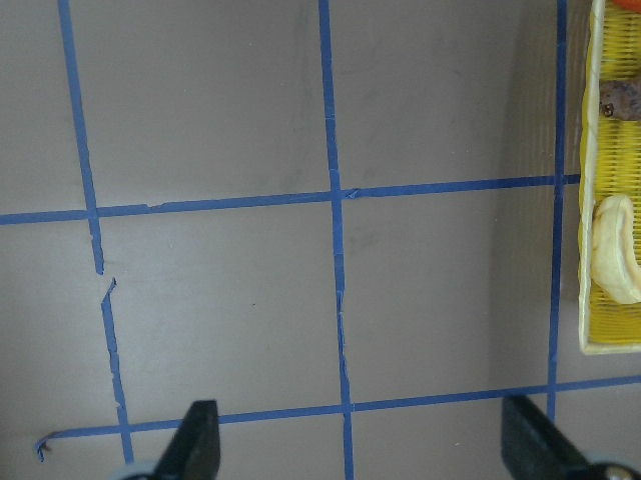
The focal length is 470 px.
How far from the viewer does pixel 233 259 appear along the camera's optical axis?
1.585ft

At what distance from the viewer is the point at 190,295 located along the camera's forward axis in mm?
488

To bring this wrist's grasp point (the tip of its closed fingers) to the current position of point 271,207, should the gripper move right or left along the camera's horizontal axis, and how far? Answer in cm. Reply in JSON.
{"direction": "left", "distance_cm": 6.3}

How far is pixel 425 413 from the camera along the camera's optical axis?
533 millimetres

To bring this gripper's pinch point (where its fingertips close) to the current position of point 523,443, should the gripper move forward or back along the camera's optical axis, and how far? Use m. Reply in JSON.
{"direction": "back", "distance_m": 0.031}

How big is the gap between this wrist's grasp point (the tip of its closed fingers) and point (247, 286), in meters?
0.342

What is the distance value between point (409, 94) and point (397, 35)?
0.057 m

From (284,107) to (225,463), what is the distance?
0.399 m

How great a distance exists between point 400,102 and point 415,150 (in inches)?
1.97

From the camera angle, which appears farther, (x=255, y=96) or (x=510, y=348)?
(x=510, y=348)

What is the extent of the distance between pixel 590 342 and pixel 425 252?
17.7cm

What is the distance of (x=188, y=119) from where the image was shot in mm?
453

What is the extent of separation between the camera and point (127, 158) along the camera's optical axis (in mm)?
456

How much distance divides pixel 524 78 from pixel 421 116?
4.35 inches

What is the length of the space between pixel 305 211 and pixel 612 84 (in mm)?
319

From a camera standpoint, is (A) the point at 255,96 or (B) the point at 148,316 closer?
(A) the point at 255,96

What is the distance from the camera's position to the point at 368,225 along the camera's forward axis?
485 millimetres

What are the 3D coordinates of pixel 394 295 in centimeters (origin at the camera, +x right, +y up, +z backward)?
(7.8, -5.8, -50.2)

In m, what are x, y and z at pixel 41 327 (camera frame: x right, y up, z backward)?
(-0.293, -0.090, -0.484)

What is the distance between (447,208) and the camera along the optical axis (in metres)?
0.487

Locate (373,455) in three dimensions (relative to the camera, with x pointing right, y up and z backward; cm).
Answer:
(5.9, -24.9, -53.9)

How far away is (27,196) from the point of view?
1.498 ft

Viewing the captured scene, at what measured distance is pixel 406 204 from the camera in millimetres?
483

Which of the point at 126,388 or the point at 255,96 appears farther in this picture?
the point at 126,388

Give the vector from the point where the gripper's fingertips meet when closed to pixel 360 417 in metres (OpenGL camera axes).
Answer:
(0.031, -0.143, -0.368)
